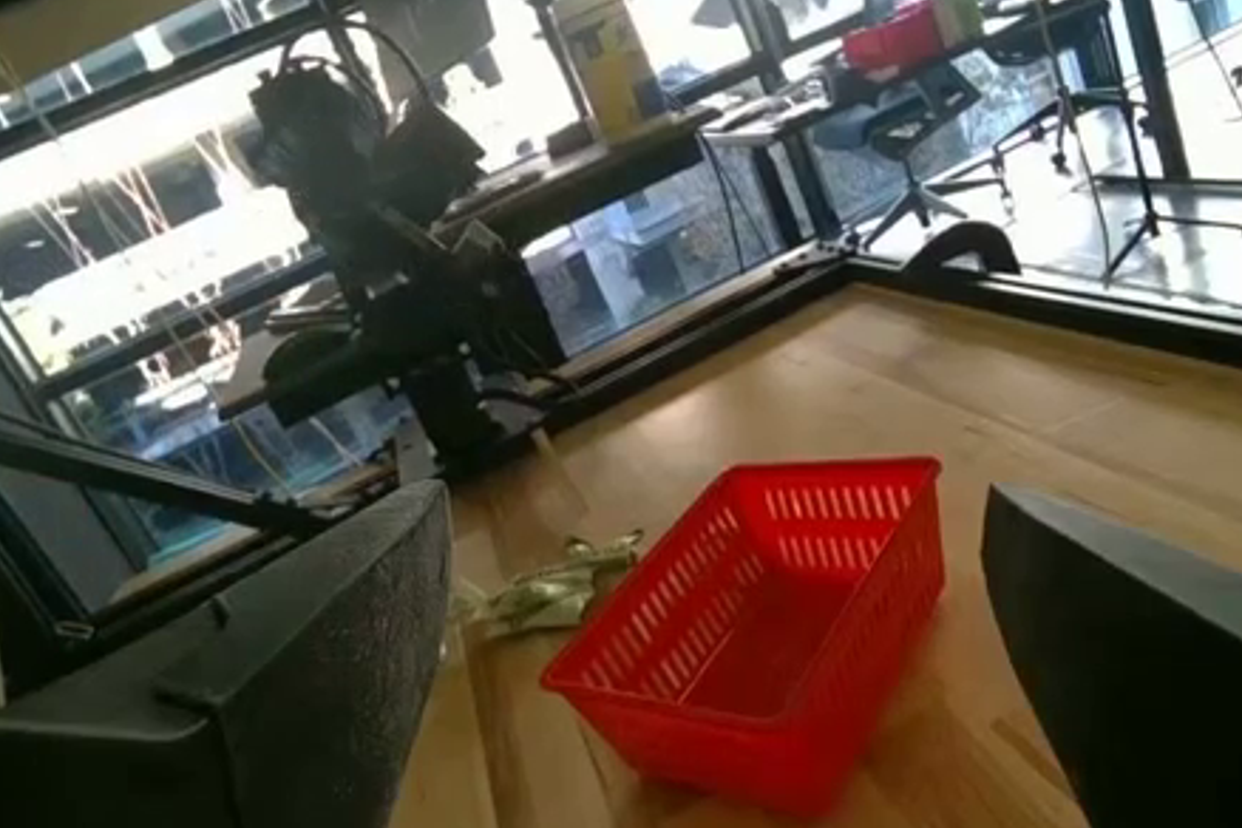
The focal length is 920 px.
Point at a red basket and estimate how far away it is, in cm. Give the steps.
Pixel: (730, 667)
Edge pixels: (654, 776), (933, 459)
Size in the image = √((933 − 654)² + (776 − 459)²) = 422 px
True size ≈ 16.6 cm
Distance = focal length × true size ÷ size in the image = 920 × 16.6 ÷ 422 = 36.2 cm
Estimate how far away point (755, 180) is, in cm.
294.5
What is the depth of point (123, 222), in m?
2.874
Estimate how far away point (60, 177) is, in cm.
281.8
